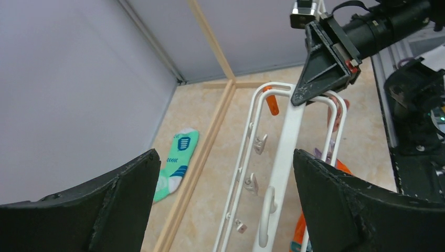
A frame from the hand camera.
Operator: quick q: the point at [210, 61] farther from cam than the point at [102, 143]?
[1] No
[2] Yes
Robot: 2
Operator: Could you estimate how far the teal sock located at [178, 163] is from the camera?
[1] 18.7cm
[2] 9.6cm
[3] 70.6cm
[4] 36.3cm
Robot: 3
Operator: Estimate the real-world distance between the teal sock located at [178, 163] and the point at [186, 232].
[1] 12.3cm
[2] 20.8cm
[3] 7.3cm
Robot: 2
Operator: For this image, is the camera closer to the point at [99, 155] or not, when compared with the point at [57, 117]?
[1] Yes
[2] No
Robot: 2
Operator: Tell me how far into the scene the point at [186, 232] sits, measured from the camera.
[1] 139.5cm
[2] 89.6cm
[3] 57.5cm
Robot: 3
